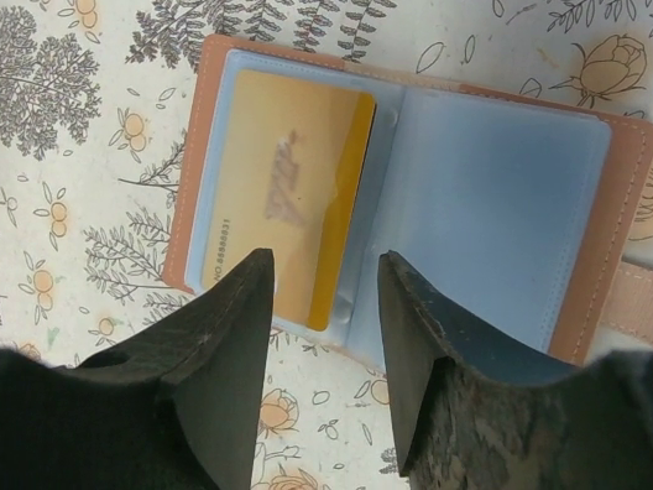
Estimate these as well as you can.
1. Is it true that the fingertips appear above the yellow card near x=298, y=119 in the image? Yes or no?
no
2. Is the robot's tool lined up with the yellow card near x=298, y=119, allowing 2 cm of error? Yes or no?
yes
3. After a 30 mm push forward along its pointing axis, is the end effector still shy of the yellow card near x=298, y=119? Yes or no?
yes
